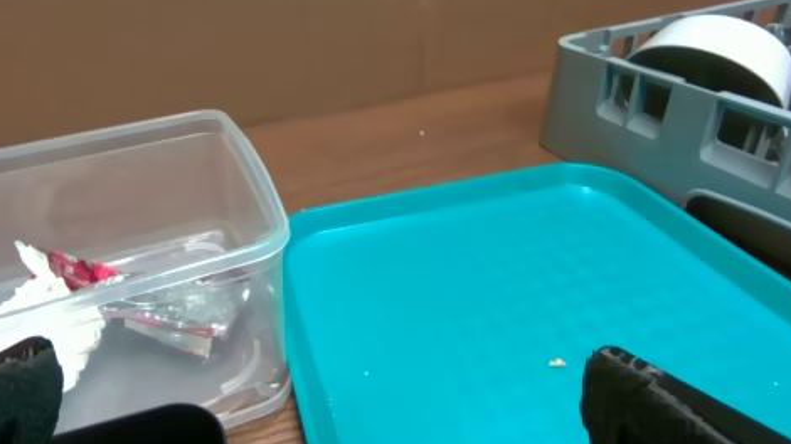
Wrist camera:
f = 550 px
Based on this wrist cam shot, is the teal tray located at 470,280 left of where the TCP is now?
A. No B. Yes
A

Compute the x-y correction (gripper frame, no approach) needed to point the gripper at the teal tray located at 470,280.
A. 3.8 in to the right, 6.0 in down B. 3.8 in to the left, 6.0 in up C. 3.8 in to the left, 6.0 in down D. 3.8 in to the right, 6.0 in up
A

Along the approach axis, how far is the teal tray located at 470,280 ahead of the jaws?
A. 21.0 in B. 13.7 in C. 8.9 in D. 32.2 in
C

